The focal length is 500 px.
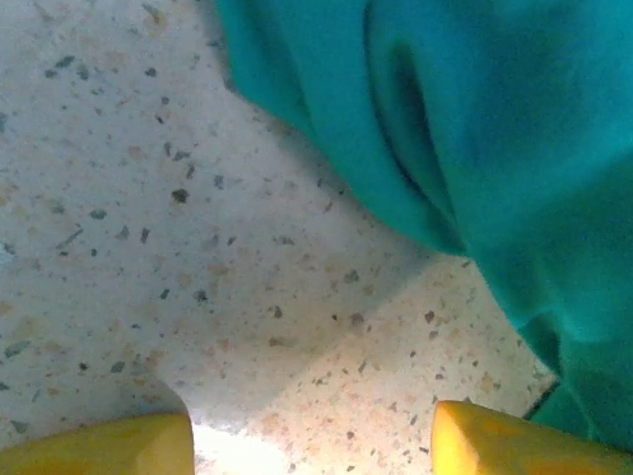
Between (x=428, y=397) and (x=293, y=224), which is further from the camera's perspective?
(x=428, y=397)

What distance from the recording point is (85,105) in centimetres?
6.7

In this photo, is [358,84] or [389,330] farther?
[389,330]

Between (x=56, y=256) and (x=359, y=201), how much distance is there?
4.9 centimetres

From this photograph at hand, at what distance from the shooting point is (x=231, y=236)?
0.261 ft

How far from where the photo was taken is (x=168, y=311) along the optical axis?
0.078m

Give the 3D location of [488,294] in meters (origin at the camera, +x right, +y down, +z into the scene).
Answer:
(0.036, 0.012, 0.104)

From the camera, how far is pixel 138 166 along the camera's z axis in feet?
0.234

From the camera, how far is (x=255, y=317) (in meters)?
0.085

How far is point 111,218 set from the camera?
72mm

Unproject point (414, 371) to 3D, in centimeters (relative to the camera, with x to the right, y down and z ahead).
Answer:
(2.0, 2.7, 10.2)

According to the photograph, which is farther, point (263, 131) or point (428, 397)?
point (428, 397)

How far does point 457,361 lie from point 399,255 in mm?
30

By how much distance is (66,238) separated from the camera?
2.75 inches

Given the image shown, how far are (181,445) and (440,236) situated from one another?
0.189ft

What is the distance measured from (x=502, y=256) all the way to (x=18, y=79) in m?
0.075

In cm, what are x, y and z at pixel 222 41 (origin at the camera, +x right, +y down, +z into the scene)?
(-1.4, -2.8, 7.1)

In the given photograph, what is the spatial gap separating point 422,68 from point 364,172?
0.058 ft

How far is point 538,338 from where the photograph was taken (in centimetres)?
8.8

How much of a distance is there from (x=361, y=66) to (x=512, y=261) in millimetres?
40

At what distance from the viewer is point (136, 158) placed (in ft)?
0.233
